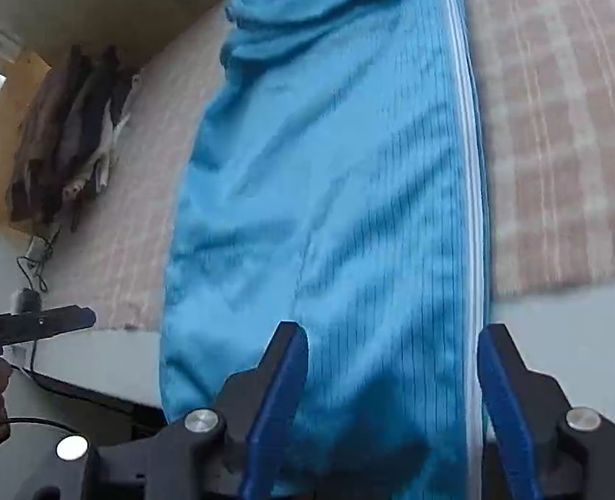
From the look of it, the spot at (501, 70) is 9.9 inches from the camera.
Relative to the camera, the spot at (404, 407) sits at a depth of 8.6 inches.
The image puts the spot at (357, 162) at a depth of 11.7 inches.
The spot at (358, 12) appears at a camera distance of 14.2 inches.
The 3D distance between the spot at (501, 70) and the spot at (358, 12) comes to 6.5 inches.
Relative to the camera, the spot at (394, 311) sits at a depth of 9.3 inches.
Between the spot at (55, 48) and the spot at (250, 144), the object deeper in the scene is the spot at (55, 48).
